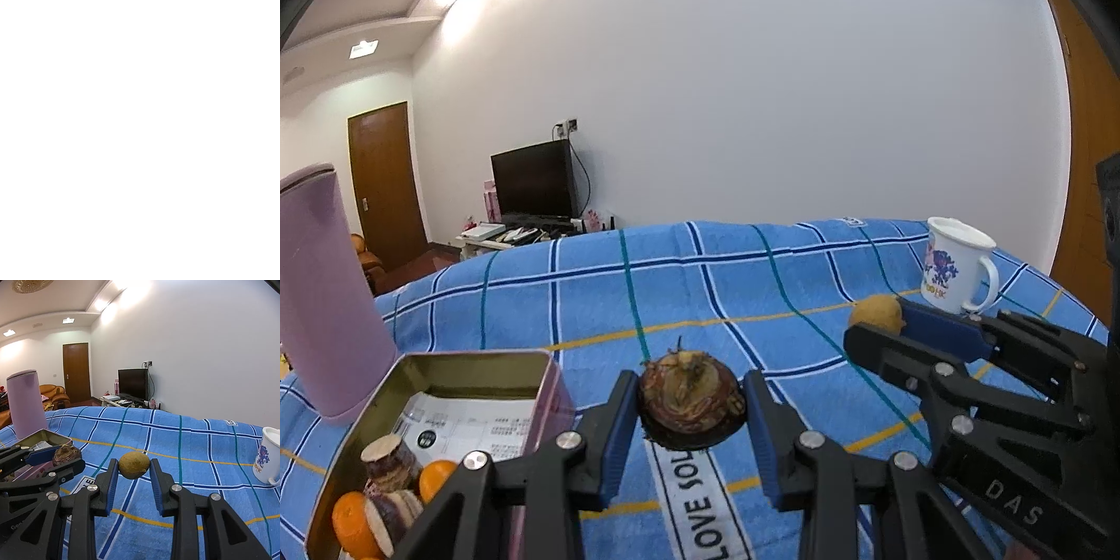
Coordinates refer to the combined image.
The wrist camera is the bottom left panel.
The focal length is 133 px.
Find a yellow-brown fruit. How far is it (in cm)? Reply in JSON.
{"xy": [134, 467], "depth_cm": 10.9}
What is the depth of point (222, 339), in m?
0.778
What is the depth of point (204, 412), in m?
1.199
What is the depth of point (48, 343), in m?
2.862
